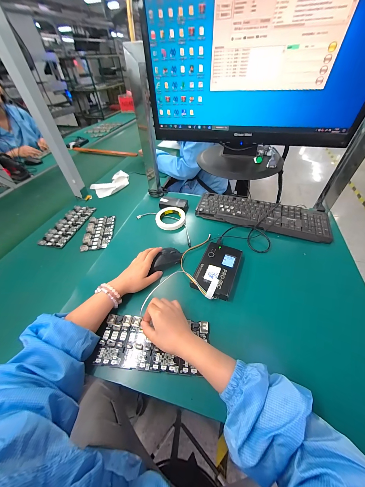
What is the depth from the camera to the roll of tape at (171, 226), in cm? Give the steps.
Opposite edges: (155, 218), (185, 218)
Real span across the view ≈ 10.8 cm
Span in the image = 185 - 155 = 30 px
Focal length ≈ 180 px
Depth = focal length * real span / span in the image = 180 * 10.8 / 30 = 64.8 cm
